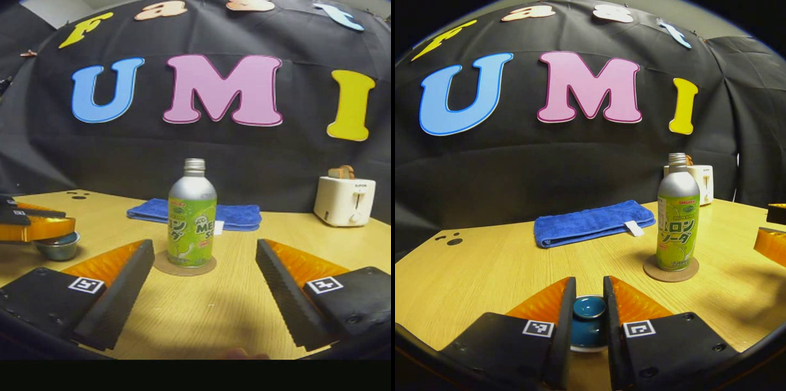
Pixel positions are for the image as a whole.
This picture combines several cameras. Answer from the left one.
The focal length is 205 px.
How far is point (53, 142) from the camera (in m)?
0.594
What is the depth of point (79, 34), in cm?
53.9
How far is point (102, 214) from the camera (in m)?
0.495
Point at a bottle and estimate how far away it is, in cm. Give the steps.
Location: (191, 217)
Endpoints: (168, 213), (216, 214)
Span in pixels = sqrt((216 - 168)**2 + (214 - 213)**2) = 48 px
True span ~ 6.2 cm
Depth = focal length * true span / span in pixels = 205 * 6.2 / 48 = 26.5 cm
